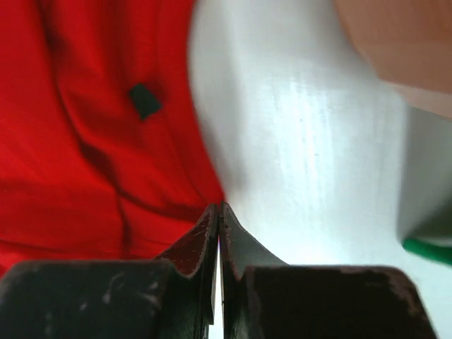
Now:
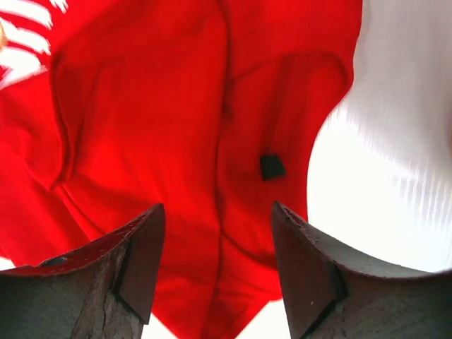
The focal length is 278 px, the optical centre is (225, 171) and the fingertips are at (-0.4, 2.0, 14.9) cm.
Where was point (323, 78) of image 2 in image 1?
out of view
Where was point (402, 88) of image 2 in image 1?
out of view
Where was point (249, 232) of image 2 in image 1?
[145, 184]
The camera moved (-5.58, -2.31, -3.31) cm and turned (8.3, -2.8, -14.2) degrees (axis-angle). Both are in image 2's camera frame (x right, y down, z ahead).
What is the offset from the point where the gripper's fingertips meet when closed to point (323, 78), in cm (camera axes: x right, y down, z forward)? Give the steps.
In image 1: out of view, so can't triangulate
Estimated depth ≈ 15.2 cm
Right of the camera = (x - centre x) · depth / focal length = (323 - 225) · 15.2 / 278 = 5.4 cm
Down from the camera = (y - centre y) · depth / focal length = (78 - 171) · 15.2 / 278 = -5.1 cm
From the fingertips = (right, down, depth) - fingertips = (5.4, -5.1, 15.2) - (-0.4, 2.0, 14.9) = (5.8, -7.1, 0.3) cm
Between the fingers? no
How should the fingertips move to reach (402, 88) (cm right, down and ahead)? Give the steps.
In image 1: out of view, so can't triangulate
Estimated depth ≈ 15.4 cm
Right of the camera ≈ 10.0 cm
Down from the camera ≈ -4.7 cm
From the fingertips = (right, down, depth) - fingertips = (10.0, -4.7, 15.4) - (-0.4, 2.0, 14.9) = (10.4, -6.7, 0.5) cm
Between the fingers? no
